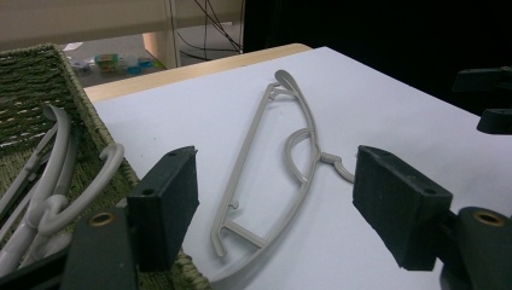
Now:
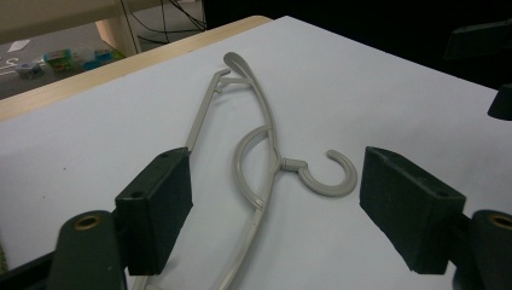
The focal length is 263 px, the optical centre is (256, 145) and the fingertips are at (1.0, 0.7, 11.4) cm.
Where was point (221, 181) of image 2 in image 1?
[273, 163]
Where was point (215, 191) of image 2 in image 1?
[270, 169]
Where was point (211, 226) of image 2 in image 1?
[268, 191]
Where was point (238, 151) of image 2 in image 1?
[287, 143]
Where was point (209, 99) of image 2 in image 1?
[264, 103]
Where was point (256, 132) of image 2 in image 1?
[301, 132]
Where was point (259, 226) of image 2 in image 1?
[304, 195]
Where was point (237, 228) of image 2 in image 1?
[287, 195]
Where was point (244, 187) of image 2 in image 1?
[293, 167]
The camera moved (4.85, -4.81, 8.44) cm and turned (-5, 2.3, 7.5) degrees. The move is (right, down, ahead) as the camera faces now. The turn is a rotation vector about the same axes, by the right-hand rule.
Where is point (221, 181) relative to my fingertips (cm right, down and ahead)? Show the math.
Match in image 1: (273, 163)
Lens distortion: small
Without the rotation = (273, 163) rotated by (5, -2.3, -7.5) degrees = (263, 138)
Shift in y = 138 − 181 = -43 px
Pixels from centre = 138 − 145 = -7 px
Depth = (focal length × move down − pixels from centre × move ahead) ÷ shift = (263 × (-4.81) − (-7) × 8.44) ÷ (-43) = (-1265.03 − (-59.08)) ÷ (-43) = -1205.95 ÷ (-43) = 28.0 cm
Right of the camera = (x − centre x) × depth ÷ focal length = (221 − 256) × 28.0 ÷ 263 = -3.7 cm
Down from the camera = (y − centre y) × depth ÷ focal length = (181 − 145) × 28.0 ÷ 263 = 3.8 cm
From the fingertips = (right, down, depth) − fingertips = (-3.7, 3.8, 28.0) − (1.0, 0.7, 11.4) = (-4.7, 3.1, 16.6) cm
Is that point where the fingertips would close? no
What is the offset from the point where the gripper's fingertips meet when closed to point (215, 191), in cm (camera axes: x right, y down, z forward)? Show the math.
Match in image 1: (270, 169)
Lens distortion: small
Without the rotation = (270, 169) rotated by (5, -2.3, -7.5) degrees = (261, 145)
Shift in x = 261 − 215 = 46 px
Pixels from centre = 261 − 256 = 5 px
Depth = (focal length × move right − pixels from centre × move ahead) ÷ shift = (263 × 4.85 − 5 × 8.44) ÷ 46 = (1275.55 − 42.2) ÷ 46 = 1233.35 ÷ 46 = 26.8 cm
Right of the camera = (x − centre x) × depth ÷ focal length = (215 − 256) × 26.8 ÷ 263 = -4.2 cm
Down from the camera = (y − centre y) × depth ÷ focal length = (191 − 145) × 26.8 ÷ 263 = 4.7 cm
From the fingertips = (right, down, depth) − fingertips = (-4.2, 4.7, 26.8) − (1.0, 0.7, 11.4) = (-5.2, 4.0, 15.4) cm
Is that point where the fingertips would close? no
